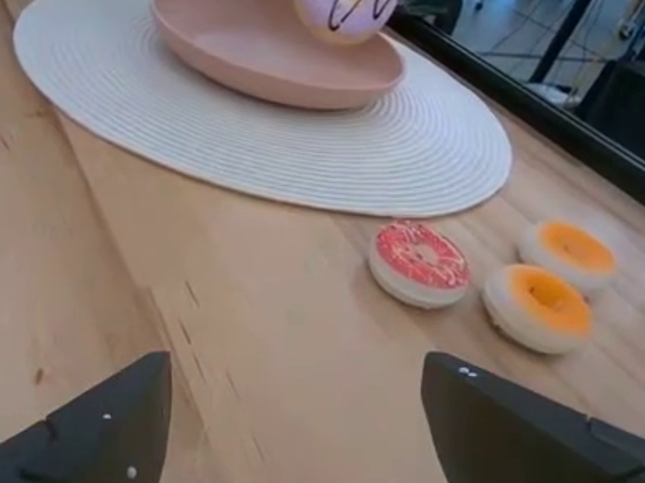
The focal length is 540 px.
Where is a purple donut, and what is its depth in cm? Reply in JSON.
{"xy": [343, 9], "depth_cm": 37.5}
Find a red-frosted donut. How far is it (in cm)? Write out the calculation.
Pixel: (416, 261)
Edge pixels: (372, 242), (465, 289)
Size in pixels = √((465 - 372)² + (289 - 242)²) = 104 px
Actual size ≈ 4.6 cm
Distance = focal length × actual size / size in pixels = 540 × 4.6 / 104 = 23.9 cm
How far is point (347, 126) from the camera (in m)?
0.36
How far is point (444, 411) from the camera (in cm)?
9.8
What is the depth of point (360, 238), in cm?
27.6
